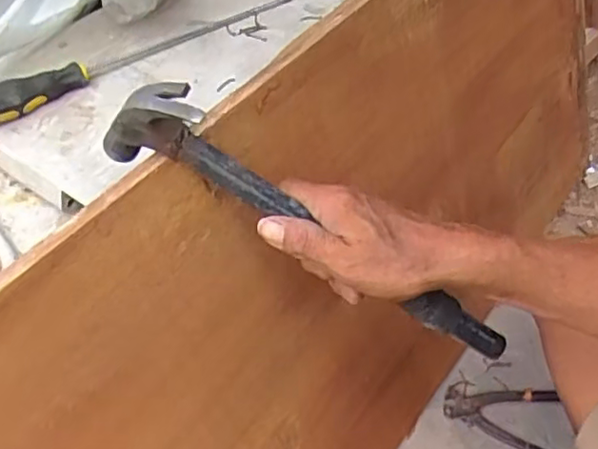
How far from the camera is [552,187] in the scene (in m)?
0.949

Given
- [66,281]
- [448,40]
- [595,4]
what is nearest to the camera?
[66,281]

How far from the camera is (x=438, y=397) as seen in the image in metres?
0.795

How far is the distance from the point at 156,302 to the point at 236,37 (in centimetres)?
32.8

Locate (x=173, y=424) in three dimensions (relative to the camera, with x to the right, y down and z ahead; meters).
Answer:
(-0.093, 0.149, 0.479)

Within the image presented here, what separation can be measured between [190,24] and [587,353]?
500mm

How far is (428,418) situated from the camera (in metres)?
0.785

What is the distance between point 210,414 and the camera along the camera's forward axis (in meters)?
0.505

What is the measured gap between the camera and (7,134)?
56.7 centimetres

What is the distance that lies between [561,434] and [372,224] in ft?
1.626

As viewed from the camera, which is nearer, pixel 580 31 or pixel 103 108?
pixel 103 108

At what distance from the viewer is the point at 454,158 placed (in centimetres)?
72.0

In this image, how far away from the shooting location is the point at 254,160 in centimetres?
49.6

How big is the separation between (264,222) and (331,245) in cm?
4.9

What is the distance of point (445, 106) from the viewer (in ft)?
2.233

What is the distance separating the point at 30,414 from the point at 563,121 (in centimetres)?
81.1

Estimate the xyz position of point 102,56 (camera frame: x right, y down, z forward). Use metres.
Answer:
(-0.202, -0.173, 0.644)

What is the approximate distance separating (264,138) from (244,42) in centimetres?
20.3

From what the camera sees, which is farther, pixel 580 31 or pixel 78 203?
pixel 580 31

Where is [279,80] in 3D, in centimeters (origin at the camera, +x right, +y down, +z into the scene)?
(-1.5, -10.9, 47.5)

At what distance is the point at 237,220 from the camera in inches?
18.93

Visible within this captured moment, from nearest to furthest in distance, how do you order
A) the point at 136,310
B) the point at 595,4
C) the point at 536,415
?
the point at 136,310 < the point at 536,415 < the point at 595,4

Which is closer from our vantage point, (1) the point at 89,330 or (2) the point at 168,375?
(1) the point at 89,330
